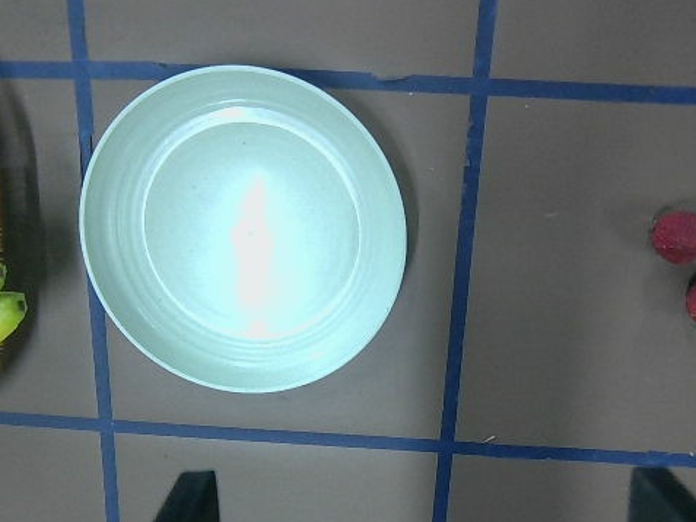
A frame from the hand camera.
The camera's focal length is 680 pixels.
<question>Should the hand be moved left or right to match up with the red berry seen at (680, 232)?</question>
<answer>Right, no doubt.</answer>
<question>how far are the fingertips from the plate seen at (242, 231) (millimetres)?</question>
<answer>Looks like 302 millimetres.</answer>
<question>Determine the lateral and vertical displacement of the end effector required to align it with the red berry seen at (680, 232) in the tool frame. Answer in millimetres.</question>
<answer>It's 163 millimetres to the right and 37 millimetres up.</answer>
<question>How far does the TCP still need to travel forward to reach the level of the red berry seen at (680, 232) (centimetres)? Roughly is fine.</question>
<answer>26 centimetres along the approach axis.</answer>
